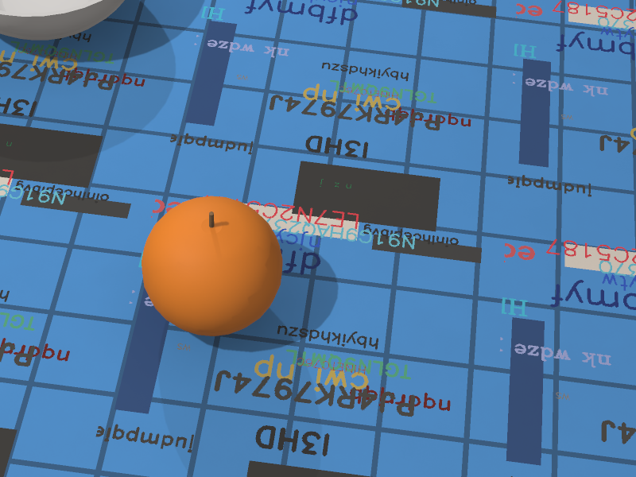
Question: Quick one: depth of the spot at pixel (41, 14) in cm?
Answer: Around 81.8 cm

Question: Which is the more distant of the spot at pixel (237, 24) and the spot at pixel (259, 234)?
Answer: The spot at pixel (237, 24)

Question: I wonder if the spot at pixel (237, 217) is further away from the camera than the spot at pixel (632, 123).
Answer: No

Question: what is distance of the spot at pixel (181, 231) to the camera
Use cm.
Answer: Around 70.6 cm

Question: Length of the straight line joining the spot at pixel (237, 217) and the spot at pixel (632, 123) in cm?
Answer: Around 28.4 cm

